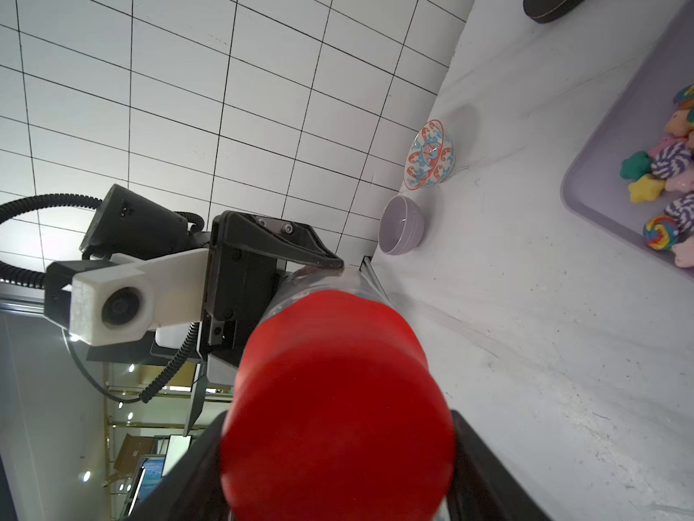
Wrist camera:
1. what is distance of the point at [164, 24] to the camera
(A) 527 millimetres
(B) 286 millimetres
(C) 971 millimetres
A
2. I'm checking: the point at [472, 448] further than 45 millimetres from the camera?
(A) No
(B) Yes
B
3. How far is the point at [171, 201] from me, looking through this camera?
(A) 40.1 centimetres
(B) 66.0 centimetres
B
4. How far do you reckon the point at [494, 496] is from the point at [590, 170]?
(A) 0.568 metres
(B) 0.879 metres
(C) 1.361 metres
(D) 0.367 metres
D
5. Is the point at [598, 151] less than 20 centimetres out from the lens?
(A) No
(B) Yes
A
